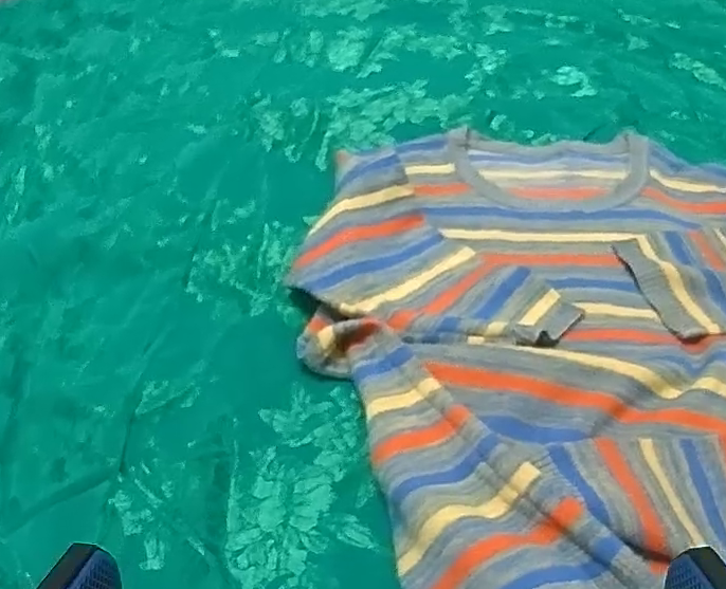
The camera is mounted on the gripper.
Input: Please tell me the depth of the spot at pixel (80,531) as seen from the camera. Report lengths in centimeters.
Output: The distance from the camera to the spot at pixel (80,531) is 31.1 cm.
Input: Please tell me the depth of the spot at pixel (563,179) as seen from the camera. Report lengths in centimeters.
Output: The distance from the camera to the spot at pixel (563,179) is 51.2 cm.
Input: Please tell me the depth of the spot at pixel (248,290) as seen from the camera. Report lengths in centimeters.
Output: The distance from the camera to the spot at pixel (248,290) is 43.3 cm.
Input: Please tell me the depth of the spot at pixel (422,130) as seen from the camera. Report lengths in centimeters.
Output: The distance from the camera to the spot at pixel (422,130) is 57.2 cm.
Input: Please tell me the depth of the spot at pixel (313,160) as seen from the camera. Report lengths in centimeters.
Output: The distance from the camera to the spot at pixel (313,160) is 54.0 cm.
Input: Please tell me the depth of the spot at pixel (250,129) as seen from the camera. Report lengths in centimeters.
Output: The distance from the camera to the spot at pixel (250,129) is 58.3 cm.
